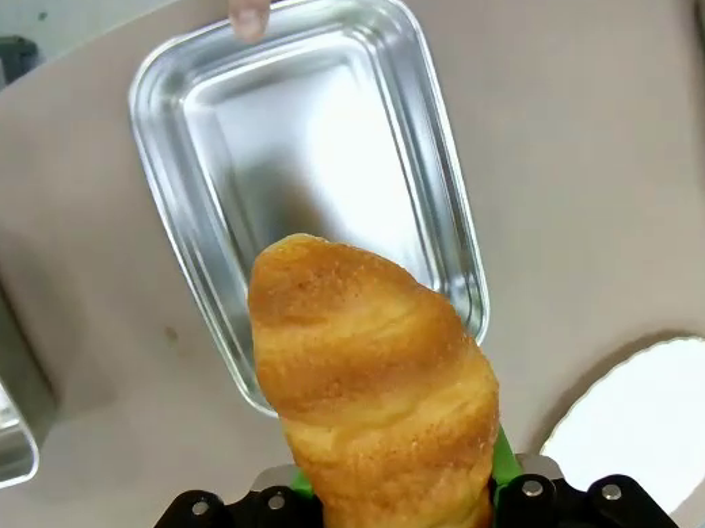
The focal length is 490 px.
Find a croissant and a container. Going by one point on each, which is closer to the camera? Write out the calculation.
Croissant: at (378, 417), depth ≈ 10.0 cm
Container: at (305, 145), depth ≈ 24.5 cm
Compare the depths: 10.0 < 24.5
Answer: croissant
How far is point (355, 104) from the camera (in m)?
0.241
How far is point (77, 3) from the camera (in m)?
0.871
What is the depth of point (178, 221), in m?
0.206
